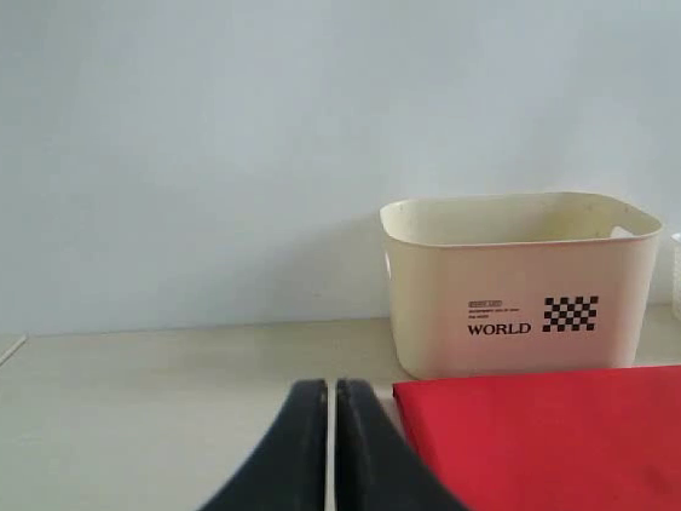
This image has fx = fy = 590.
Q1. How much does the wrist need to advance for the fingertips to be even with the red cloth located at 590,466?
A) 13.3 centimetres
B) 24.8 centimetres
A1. B)

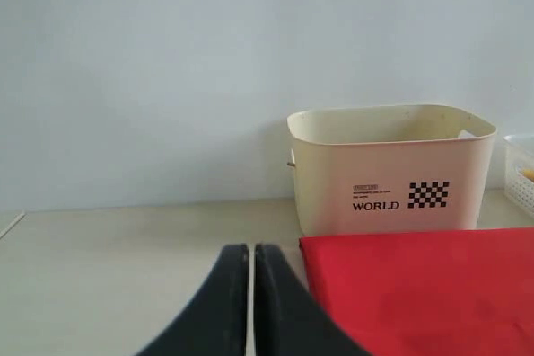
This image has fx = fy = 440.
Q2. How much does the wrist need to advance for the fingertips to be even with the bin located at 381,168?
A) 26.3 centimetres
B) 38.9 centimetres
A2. B)

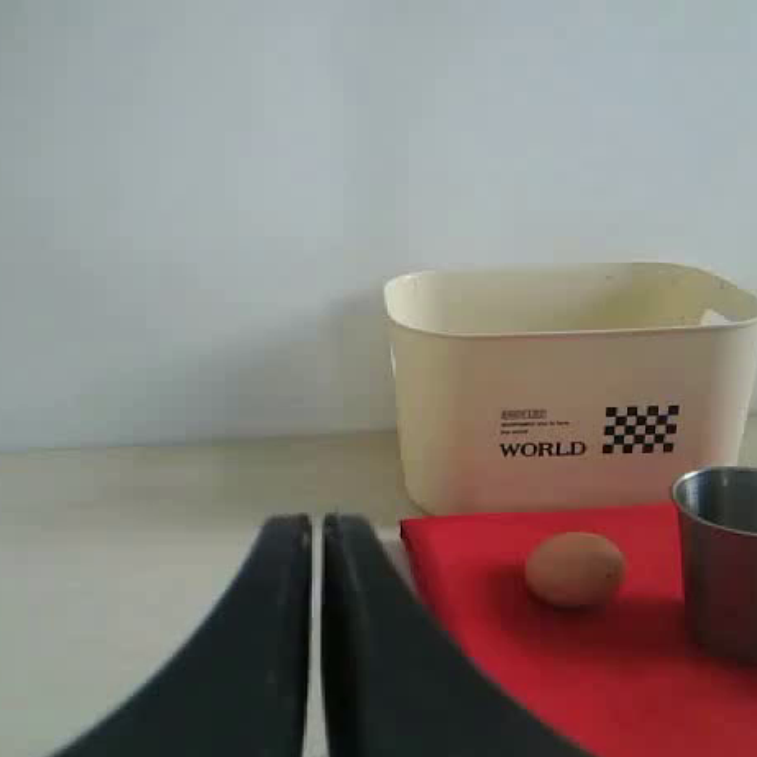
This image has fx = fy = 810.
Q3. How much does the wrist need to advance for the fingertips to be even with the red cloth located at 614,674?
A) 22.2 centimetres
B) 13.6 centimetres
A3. A)

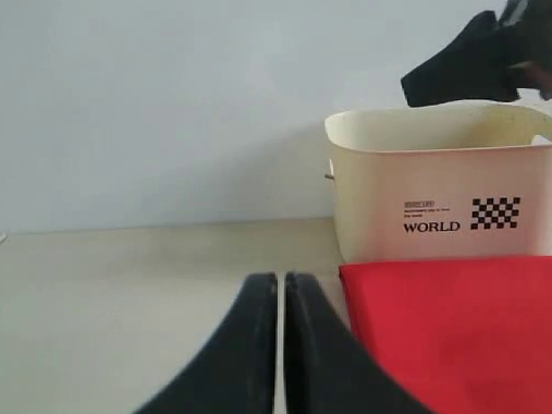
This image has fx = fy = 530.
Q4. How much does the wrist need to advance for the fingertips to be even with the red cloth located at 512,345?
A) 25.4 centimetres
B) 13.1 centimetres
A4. A)

